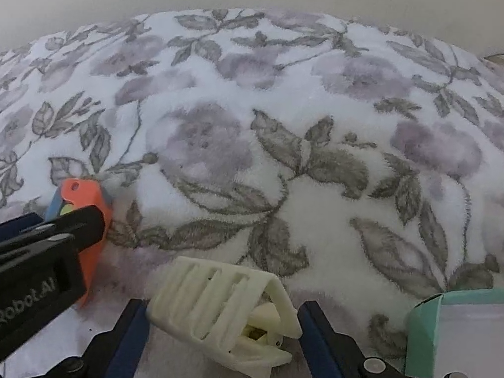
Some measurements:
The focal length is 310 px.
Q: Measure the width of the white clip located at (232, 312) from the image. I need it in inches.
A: It's about 1.3 in across.
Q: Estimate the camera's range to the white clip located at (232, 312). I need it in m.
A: The depth is 0.095 m.
